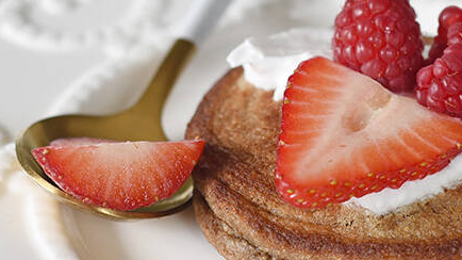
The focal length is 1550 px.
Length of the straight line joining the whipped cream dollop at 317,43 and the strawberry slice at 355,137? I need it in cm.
approx. 3.9 centimetres
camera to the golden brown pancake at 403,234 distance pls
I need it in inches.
approx. 10.8 inches
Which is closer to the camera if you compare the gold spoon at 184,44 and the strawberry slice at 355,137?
the strawberry slice
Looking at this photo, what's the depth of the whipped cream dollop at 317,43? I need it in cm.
approx. 30.7 centimetres
